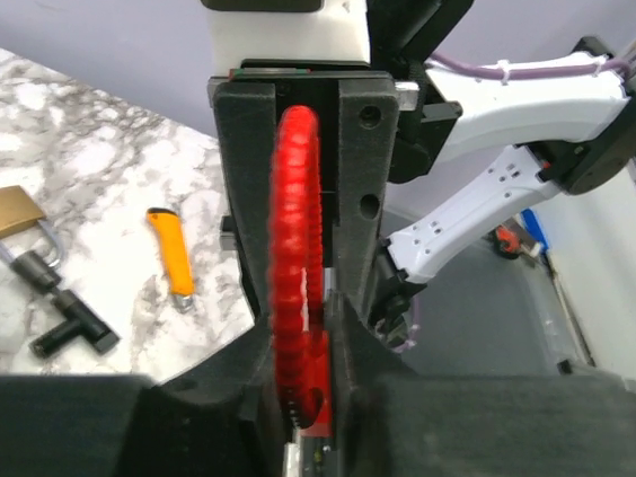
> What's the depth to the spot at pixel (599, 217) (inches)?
Estimated at 99.1 inches.
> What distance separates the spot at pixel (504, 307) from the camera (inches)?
Close to 33.8 inches.
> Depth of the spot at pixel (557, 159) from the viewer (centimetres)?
Roughly 42.5 centimetres.
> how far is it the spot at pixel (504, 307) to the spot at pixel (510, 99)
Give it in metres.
The distance is about 0.626 metres.
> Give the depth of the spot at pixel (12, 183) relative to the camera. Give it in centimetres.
I'd estimate 53.1 centimetres.
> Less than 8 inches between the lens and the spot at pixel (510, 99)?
nope
